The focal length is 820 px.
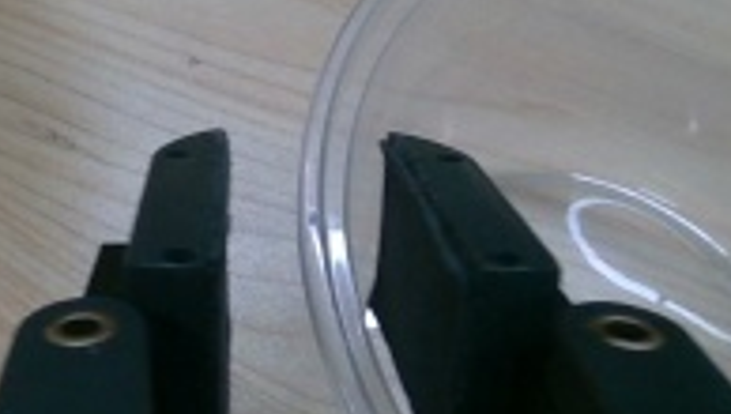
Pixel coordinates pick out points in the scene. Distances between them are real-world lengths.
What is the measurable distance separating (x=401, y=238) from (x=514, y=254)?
19 millimetres

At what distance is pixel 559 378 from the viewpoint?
2.98 inches

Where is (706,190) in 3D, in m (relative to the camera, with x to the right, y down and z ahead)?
(0.071, -0.004, 0.185)

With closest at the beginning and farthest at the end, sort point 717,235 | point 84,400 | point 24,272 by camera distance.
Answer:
point 84,400 → point 24,272 → point 717,235

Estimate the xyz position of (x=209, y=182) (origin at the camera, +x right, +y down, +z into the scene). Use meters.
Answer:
(-0.018, -0.003, 0.091)

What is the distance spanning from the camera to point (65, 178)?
0.159 meters

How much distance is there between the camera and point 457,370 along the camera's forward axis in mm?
80

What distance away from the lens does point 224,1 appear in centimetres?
18.5

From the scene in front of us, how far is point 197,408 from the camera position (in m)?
0.081

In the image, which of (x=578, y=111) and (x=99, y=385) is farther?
(x=578, y=111)

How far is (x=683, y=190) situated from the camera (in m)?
0.184

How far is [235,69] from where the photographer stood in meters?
0.177

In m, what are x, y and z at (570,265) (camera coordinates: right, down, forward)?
(0.040, 0.011, 0.171)

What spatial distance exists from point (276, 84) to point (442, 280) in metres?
0.104

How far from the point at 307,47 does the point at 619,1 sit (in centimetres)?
7.7

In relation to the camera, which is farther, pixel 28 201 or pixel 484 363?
pixel 28 201

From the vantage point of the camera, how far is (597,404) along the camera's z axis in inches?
2.67

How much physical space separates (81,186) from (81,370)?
3.98 inches

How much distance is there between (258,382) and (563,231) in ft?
0.228

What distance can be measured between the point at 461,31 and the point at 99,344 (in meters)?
0.141

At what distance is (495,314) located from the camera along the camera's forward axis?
0.078 metres

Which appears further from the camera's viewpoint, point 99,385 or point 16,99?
point 16,99

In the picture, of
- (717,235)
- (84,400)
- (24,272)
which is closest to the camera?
(84,400)
